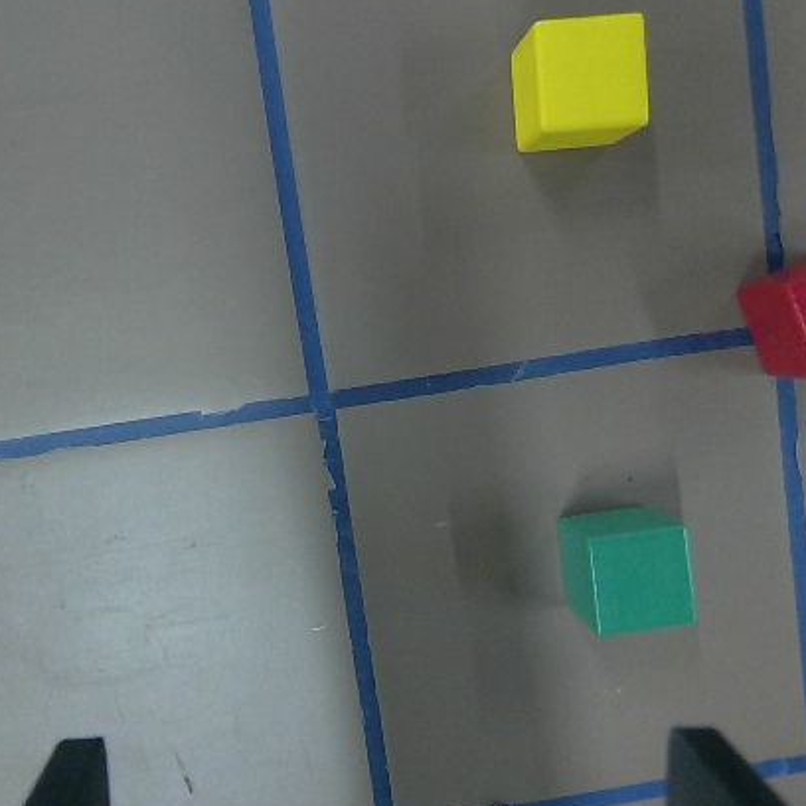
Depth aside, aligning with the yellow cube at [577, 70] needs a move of 4in right and 7in up.
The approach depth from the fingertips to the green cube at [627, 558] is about 11in.
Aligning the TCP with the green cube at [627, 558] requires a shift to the right.
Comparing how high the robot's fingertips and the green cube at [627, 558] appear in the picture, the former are lower.
